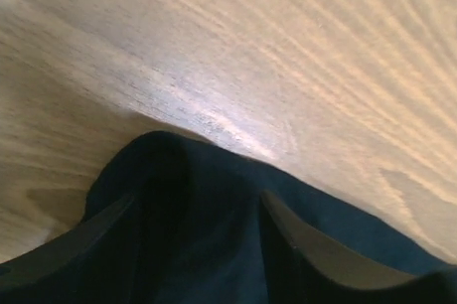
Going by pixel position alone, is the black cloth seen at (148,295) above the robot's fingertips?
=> no
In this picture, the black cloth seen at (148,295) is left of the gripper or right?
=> left
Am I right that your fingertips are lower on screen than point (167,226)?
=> no
